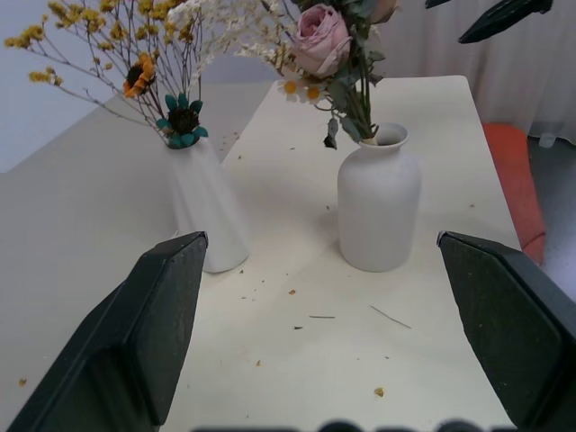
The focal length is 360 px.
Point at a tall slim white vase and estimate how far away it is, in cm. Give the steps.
Location: (207, 206)
Edge pixels: (175, 214), (236, 198)
Apparent size = sqrt((236 - 175)**2 + (214 - 198)**2) = 63 px
Actual size ~ 6.2 cm
Distance = focal length * actual size / apparent size = 360 * 6.2 / 63 = 35.4 cm
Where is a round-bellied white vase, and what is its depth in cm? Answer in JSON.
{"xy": [379, 175], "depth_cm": 30.1}
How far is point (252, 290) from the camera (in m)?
0.362
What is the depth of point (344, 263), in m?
0.373
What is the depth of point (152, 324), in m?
0.066
